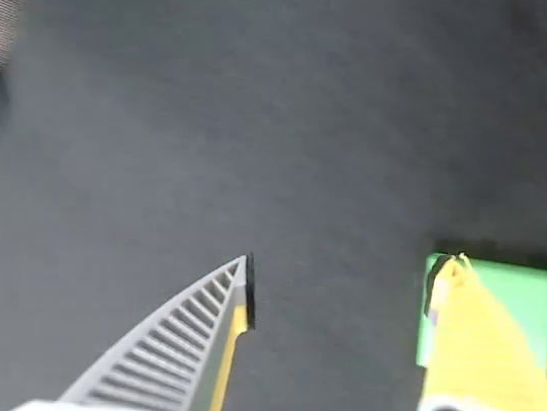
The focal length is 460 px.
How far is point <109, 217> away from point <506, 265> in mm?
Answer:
About 162 mm
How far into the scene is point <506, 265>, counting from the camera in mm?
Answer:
About 140 mm
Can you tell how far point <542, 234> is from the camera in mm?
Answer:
About 133 mm
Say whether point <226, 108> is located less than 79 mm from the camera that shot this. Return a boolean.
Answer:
False
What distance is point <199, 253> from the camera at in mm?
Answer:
About 190 mm
